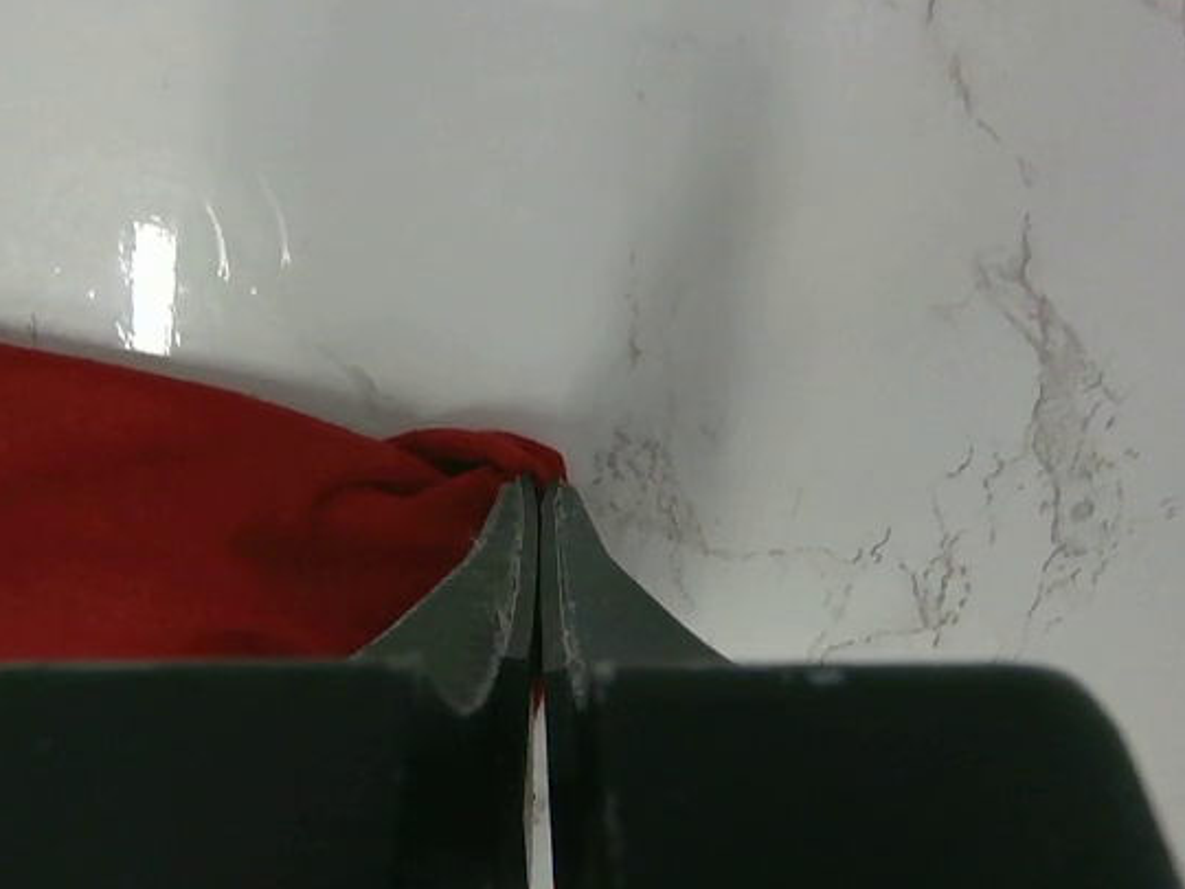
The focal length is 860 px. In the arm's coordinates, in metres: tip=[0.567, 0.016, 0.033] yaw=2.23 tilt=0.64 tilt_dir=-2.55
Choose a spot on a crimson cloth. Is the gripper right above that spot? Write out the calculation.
Crimson cloth: at (141, 492)
Where the gripper would land: (539, 482)
Gap right in the picture ≈ -0.076 m
Gap up in the picture ≈ -0.004 m
Picture right, in the arm's axes = (cos(yaw), sin(yaw)) = (cos(2.23), sin(2.23)) = (-0.612, 0.790)
Picture up, in the arm's axes = (-sin(yaw), cos(yaw)) = (-0.790, -0.612)
Move = gap right · picture right + gap up · picture up = -0.076 · (-0.612, 0.790) + (-0.004) · (-0.790, -0.612) = (0.050, -0.058) m
New position = tip + move = (0.567, 0.016) + (0.050, -0.058) = (0.617, -0.042) m
Distance to move = √(0.050² + (-0.058)²) = 0.077 m
Lined up (within 0.02 m)? 0.077 ≥ 0.02, so no
